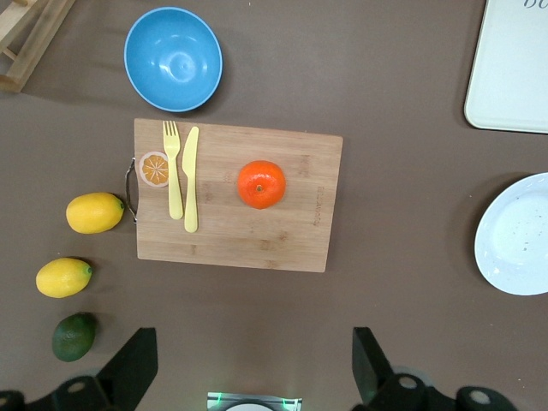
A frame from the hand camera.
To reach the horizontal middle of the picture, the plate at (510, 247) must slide left.
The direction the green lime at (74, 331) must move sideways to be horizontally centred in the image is right.
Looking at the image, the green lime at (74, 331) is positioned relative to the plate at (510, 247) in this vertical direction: down.
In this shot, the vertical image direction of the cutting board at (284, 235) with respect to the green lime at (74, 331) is up.
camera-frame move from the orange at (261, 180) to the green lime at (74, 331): 329 mm to the left, 255 mm down and 88 mm forward
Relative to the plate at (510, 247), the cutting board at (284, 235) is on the left in the image.
